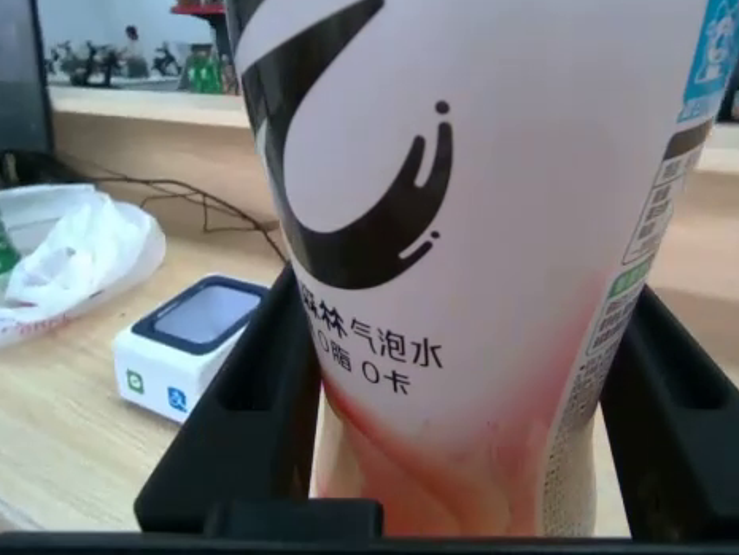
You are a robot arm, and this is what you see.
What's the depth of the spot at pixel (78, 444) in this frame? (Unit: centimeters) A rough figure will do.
39 centimeters.
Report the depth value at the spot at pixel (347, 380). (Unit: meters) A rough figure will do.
0.08 meters.
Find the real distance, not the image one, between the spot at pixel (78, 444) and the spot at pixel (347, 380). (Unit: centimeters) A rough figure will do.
38 centimeters.
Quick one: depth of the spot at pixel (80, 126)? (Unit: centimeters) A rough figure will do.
97 centimeters.
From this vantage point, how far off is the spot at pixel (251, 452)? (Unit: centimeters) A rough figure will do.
7 centimeters.
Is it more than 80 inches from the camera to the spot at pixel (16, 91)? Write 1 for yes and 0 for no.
0
